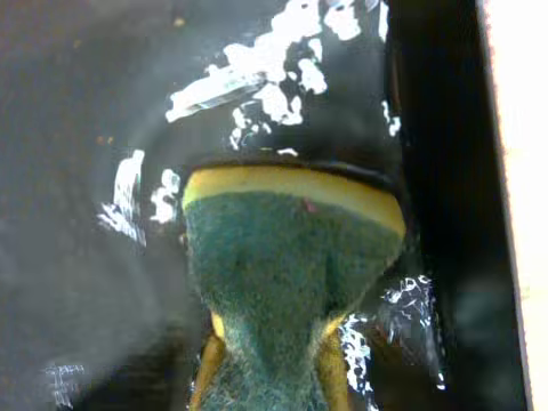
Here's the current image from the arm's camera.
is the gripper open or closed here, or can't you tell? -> can't tell, no clear jaws in view
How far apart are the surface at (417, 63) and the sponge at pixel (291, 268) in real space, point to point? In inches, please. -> 2.4 inches
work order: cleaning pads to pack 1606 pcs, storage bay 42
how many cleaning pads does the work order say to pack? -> the work order says to pack 1606 pcs.
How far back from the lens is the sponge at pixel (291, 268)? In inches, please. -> 3.4 inches
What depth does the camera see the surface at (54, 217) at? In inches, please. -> 4.7 inches
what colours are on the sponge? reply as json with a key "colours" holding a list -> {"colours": ["green", "yellow"]}
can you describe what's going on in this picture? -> a two-tone scrubbing sponge, narrow in the middle and wider at the end, reaches up from the bottom of the frame over a dark, shiny surface. bright white glare patches are scattered around it, and there's a pale strip along the right edge.
